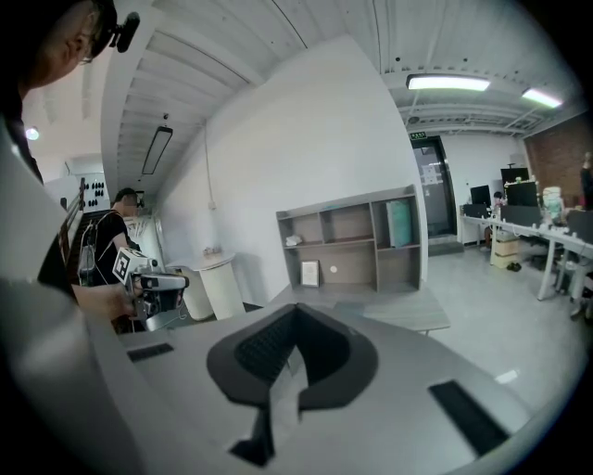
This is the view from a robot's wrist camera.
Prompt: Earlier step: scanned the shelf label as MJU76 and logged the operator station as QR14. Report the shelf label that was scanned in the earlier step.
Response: The scanned shelf label was MJU76.

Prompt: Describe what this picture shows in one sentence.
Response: A fisheye view of a bright office-like room shows a gripper in the foreground, a desk with a grey shelf unit against a white wall, people at the left, and desks with monitors at the right.

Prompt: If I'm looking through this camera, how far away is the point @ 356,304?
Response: In this image, the depth of the point @ 356,304 is roughly 71 cm.

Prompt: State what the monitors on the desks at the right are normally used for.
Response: They are normally used to display output from a computer.

